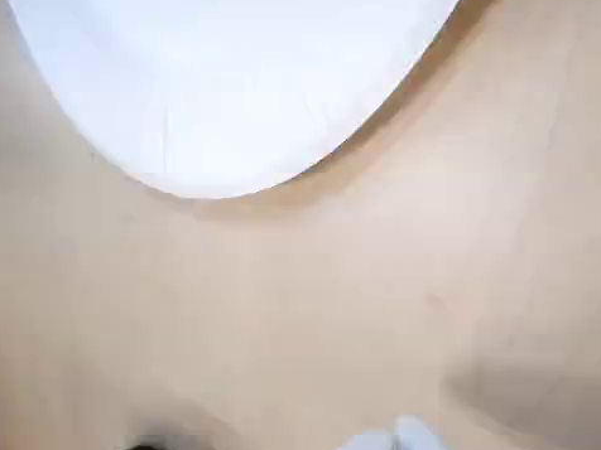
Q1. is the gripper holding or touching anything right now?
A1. Nothing that I can see.

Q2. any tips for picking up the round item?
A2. Grip it gently by the rim and keep it level as you lift.

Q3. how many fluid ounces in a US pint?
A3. There are 16 US fluid ounces in a US pint.

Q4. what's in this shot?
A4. A blurry close view of a pale wood-look surface with part of a round white item at the top, plus a small white shape and a dark one at the bottom edge.

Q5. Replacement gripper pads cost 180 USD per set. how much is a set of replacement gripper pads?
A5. 180 USD

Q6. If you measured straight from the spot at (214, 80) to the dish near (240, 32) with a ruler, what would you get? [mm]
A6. 15 millimeters

